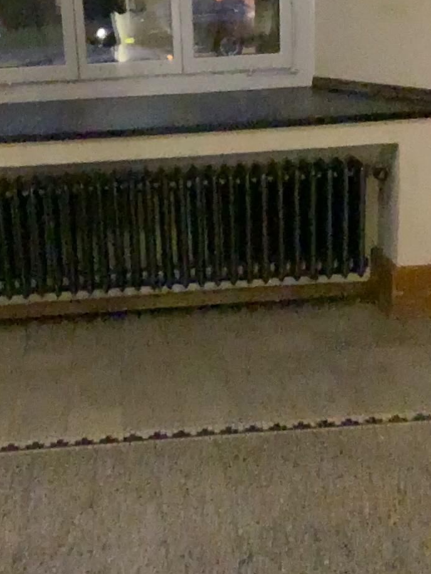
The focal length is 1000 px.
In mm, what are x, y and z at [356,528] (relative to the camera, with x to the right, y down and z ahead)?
(385, 663, 2806)

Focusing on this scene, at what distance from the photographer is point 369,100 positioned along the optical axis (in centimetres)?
425

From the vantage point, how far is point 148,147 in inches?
164

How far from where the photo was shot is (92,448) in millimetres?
3314

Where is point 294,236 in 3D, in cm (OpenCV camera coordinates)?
(34, -22, 438)

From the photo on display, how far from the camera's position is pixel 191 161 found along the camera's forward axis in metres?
4.22

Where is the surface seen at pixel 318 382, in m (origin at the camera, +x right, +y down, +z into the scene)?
(0.38, 0.35, 3.76)

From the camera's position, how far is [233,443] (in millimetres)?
3316

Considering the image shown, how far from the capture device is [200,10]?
491cm

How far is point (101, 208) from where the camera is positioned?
4.28 m

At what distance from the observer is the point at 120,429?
3429 millimetres

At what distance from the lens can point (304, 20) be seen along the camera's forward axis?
493cm
